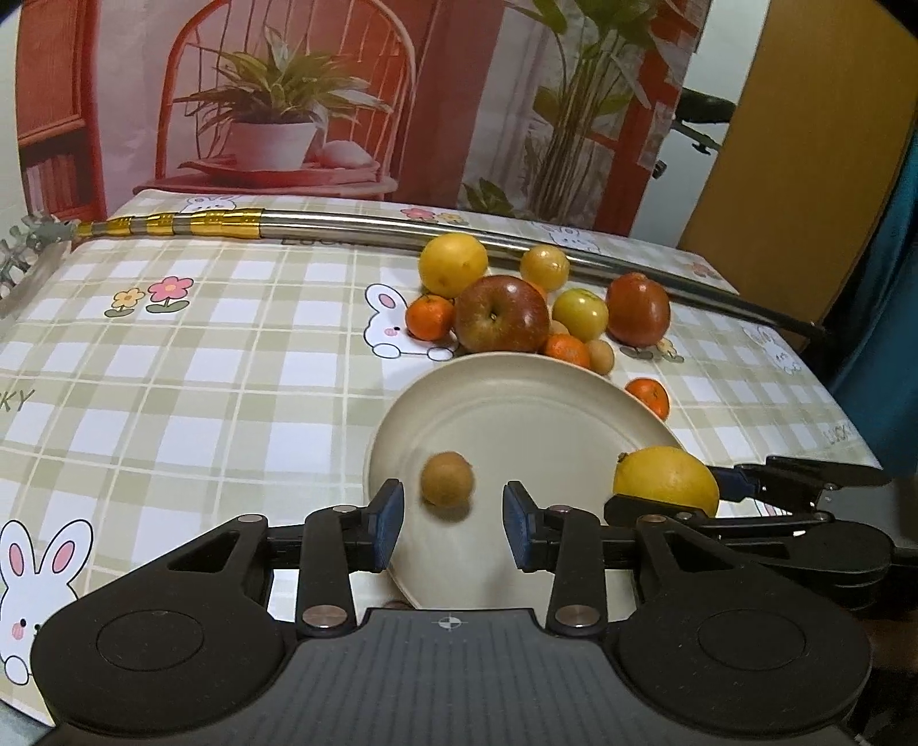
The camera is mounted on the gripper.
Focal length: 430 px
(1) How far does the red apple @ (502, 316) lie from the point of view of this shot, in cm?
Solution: Approx. 26.4 cm
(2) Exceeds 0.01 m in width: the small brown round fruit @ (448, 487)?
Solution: Yep
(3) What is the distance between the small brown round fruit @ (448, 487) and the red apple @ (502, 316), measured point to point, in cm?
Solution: Approx. 11.9 cm
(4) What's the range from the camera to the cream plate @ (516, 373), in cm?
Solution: Approx. 26.7 cm
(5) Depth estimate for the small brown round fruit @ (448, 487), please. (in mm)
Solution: Approx. 192 mm
